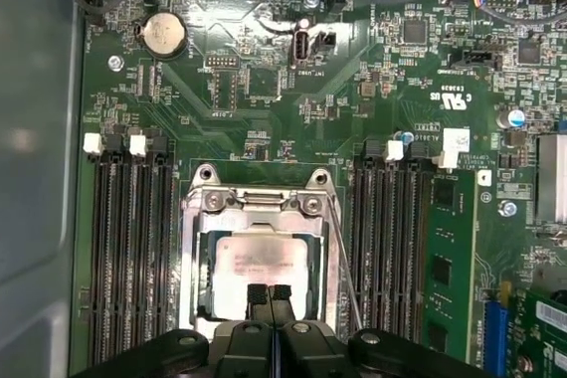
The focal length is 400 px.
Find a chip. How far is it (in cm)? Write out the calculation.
Location: (528, 46)
Edges: (529, 39), (529, 64)
Span in pixels = 64 - 39 = 25 px
True span ≈ 1.2 cm
Depth = focal length · true span / span in pixels = 400 · 1.2 / 25 = 19.2 cm
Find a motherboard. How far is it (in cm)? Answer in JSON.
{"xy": [283, 132], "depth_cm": 19.2}
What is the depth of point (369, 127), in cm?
19.3
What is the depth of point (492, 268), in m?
0.19
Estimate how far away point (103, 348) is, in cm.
18.7
